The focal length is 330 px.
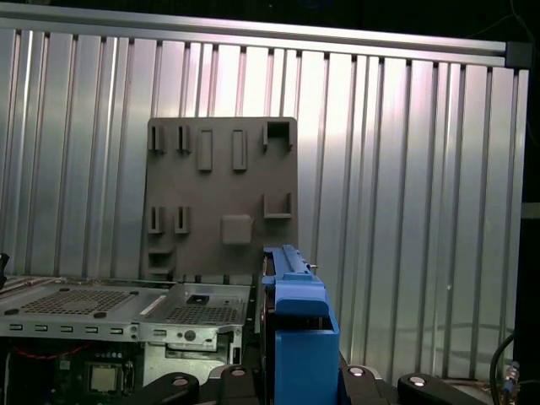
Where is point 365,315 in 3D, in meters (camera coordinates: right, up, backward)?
(0.134, -0.153, -0.468)

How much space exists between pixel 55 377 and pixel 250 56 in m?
0.513

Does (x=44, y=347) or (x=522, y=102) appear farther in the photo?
(x=522, y=102)

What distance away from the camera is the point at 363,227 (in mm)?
470

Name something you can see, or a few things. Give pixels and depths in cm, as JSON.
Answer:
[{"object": "grey holder plate", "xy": [221, 198], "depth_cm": 45.9}, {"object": "disk", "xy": [294, 329], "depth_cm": 10.6}]

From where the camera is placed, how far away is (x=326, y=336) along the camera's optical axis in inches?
4.14

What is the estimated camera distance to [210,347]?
0.294 meters

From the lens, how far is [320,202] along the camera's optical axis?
470 mm

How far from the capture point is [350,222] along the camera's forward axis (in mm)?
470

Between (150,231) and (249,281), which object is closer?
(150,231)

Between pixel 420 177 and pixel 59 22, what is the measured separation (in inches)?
21.95

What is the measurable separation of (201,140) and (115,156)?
0.126m

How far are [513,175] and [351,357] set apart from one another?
0.351 meters

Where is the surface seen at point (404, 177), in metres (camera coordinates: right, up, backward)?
(0.191, 0.042, -0.474)

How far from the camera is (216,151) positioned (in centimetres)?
45.9

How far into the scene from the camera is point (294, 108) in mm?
472

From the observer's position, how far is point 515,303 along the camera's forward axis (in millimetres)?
475

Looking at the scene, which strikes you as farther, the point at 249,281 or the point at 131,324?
the point at 249,281
